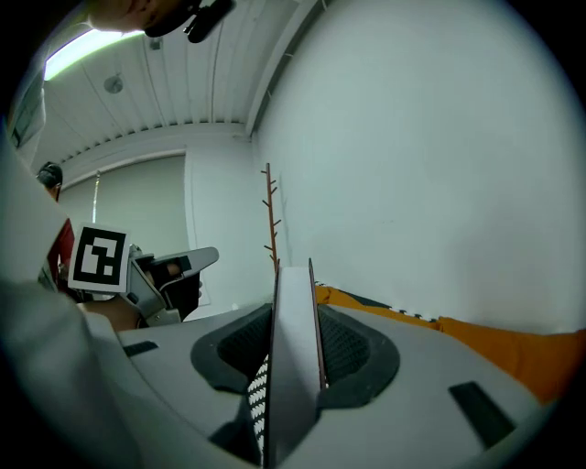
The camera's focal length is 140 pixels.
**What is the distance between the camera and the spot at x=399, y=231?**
About 17.8 inches.

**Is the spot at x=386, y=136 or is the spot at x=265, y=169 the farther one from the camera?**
The spot at x=265, y=169.

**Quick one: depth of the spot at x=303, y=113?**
About 32.5 inches.

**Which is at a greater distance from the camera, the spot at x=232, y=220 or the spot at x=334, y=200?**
The spot at x=232, y=220.

